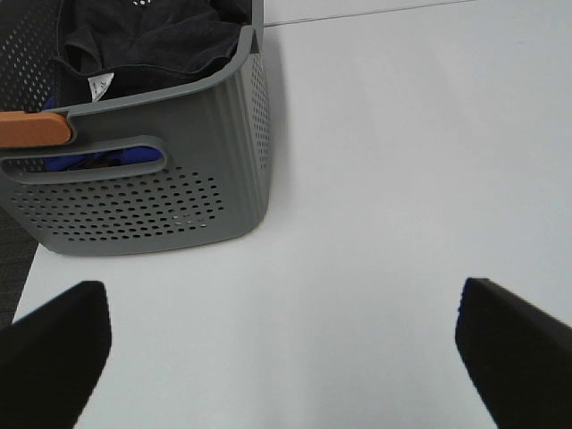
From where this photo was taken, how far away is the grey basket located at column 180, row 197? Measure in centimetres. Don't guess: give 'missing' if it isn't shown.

37.0

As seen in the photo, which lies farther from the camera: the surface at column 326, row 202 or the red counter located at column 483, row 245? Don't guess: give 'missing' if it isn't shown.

missing

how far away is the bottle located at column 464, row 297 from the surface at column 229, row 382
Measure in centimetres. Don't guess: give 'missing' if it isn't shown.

missing

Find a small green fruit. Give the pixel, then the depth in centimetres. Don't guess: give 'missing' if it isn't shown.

missing

